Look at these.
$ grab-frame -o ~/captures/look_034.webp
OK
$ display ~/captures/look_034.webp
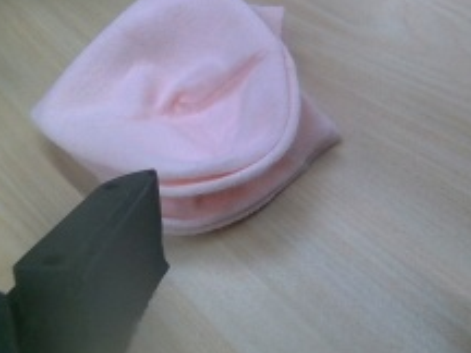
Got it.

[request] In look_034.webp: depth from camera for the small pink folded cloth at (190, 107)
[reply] 0.171 meters
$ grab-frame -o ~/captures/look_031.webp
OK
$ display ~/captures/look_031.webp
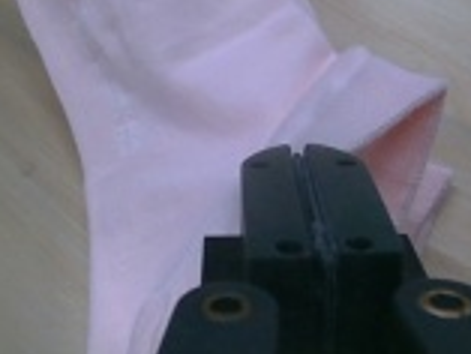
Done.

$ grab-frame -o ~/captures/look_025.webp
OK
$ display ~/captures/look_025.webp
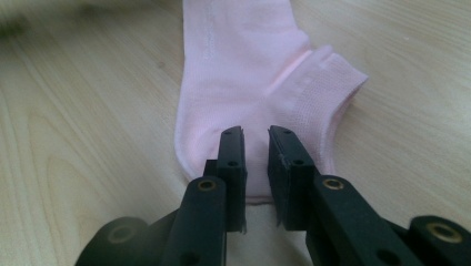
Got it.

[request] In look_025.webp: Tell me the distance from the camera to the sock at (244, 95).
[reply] 0.122 meters
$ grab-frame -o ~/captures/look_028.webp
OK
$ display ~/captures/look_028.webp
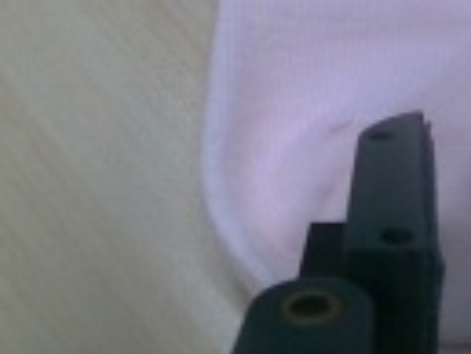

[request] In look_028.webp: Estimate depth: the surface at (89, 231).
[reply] 0.130 meters
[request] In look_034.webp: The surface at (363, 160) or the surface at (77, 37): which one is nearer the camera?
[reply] the surface at (363, 160)
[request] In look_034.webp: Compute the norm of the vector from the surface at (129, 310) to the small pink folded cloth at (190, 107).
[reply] 0.099 meters
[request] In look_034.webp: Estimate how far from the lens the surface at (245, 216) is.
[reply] 0.152 meters
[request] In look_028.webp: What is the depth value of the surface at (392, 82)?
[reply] 0.113 meters
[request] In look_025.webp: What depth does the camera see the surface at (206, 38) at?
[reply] 0.162 meters
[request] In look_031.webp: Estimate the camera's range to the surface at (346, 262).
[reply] 0.078 meters
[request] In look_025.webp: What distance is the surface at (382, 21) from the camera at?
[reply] 0.169 meters
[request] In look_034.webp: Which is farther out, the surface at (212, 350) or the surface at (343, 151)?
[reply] the surface at (343, 151)
